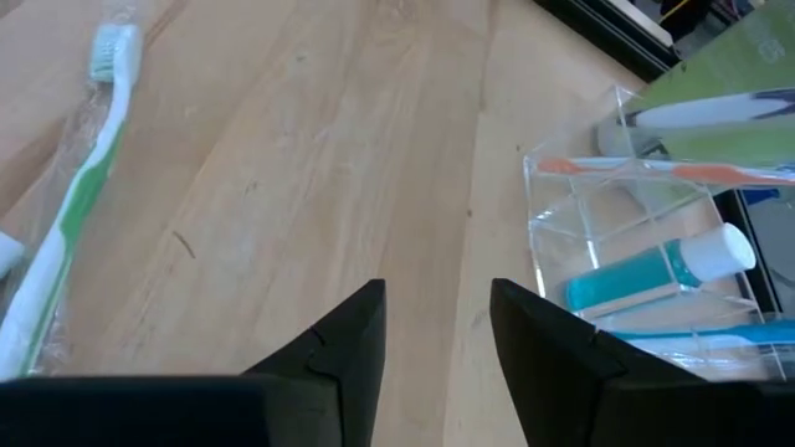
Laying a cloth over one half of the frame, left or right, which half leaves the white cap located at [718, 256] covered? -> Right
Which gripper side, right or left, should face away from the white cap located at [718, 256] for a sideways push, as the camera sees it? -> Left
